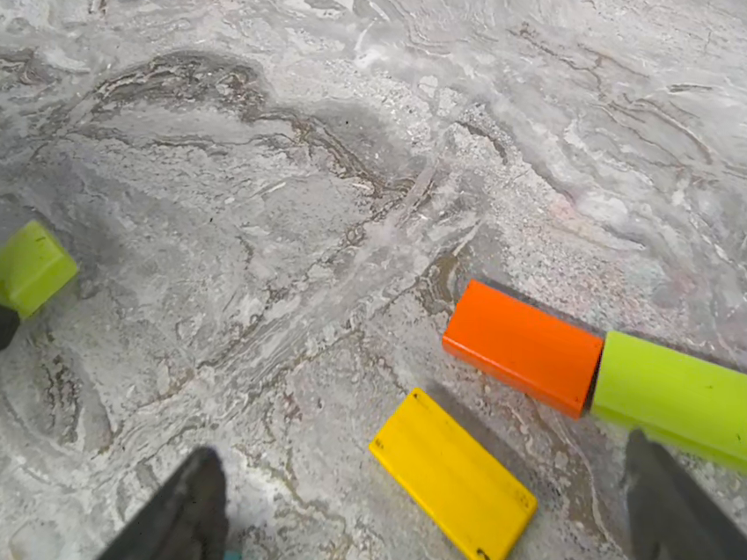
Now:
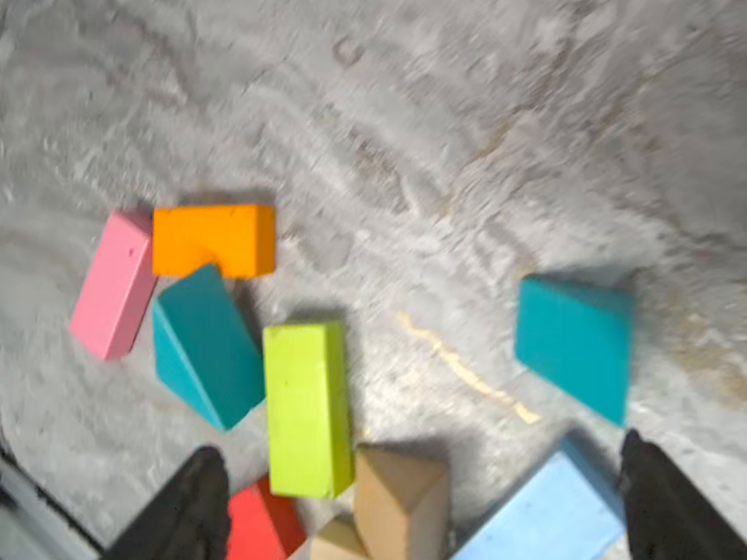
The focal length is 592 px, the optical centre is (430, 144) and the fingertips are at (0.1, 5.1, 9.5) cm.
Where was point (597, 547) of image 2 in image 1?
out of view
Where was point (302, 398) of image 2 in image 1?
out of view
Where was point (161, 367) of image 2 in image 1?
out of view
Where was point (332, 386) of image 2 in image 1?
out of view
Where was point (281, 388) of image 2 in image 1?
out of view
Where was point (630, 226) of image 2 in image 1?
[256, 484]
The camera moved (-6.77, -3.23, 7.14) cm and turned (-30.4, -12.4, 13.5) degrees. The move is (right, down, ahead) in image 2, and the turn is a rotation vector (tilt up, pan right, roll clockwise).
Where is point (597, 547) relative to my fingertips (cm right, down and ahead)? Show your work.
Match in image 1: out of view, so can't triangulate
Depth by eye: about 18.7 cm
Right of the camera: about 5.3 cm
Down from the camera: about 11.9 cm
Offset = (right, down, depth) - fingertips = (5.3, 11.9, 18.7) - (0.1, 5.1, 9.5) = (5.2, 6.8, 9.2) cm
If I closed now, would that point be between the fingertips? no
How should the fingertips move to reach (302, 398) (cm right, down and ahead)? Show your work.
Match in image 1: out of view, so can't triangulate
Depth by eye: about 23.2 cm
Right of the camera: about -5.0 cm
Down from the camera: about 9.3 cm
Offset = (right, down, depth) - fingertips = (-5.0, 9.3, 23.2) - (0.1, 5.1, 9.5) = (-5.1, 4.2, 13.7) cm
If I closed now, would that point be between the fingertips? no
